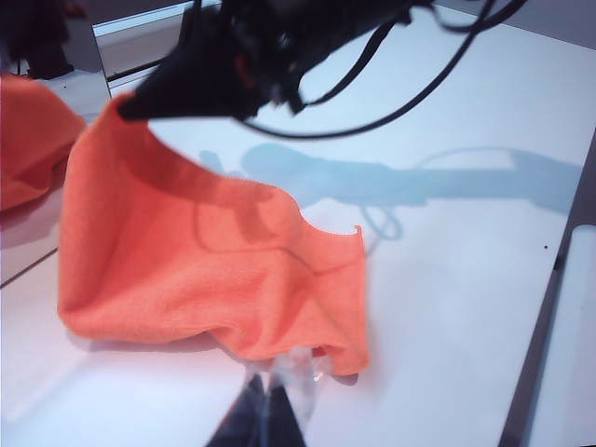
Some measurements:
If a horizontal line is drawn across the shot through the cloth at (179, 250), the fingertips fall below it.
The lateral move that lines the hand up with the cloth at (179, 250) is 3 inches left.
